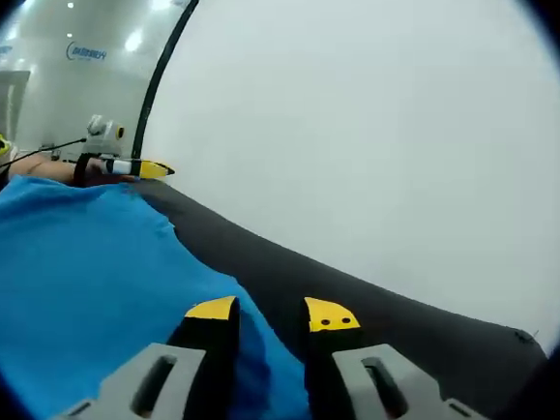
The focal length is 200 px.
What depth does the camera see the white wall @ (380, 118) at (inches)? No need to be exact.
9 in
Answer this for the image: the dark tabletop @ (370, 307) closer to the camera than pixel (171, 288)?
Nope
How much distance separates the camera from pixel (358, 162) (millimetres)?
252 mm
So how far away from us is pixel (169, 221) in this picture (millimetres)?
290 mm
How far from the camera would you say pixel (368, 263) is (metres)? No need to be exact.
0.25 m
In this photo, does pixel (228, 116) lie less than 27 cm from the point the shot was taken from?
Nope
